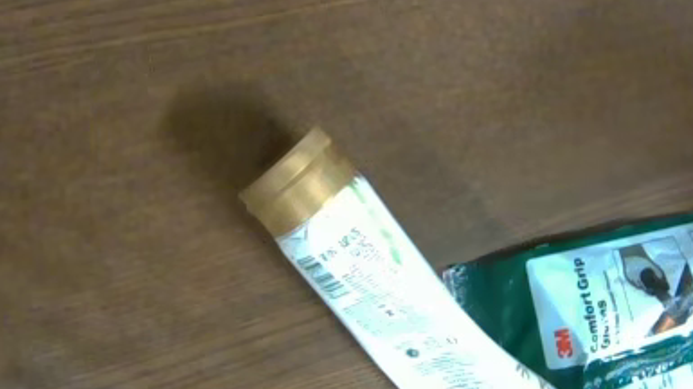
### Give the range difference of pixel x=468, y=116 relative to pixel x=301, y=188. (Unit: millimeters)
Close to 65 millimeters.

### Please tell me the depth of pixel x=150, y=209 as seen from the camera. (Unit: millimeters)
Roughly 273 millimeters from the viewpoint.

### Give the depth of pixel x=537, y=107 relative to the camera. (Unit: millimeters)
Roughly 310 millimeters.

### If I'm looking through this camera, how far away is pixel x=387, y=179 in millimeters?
296 millimeters or so.

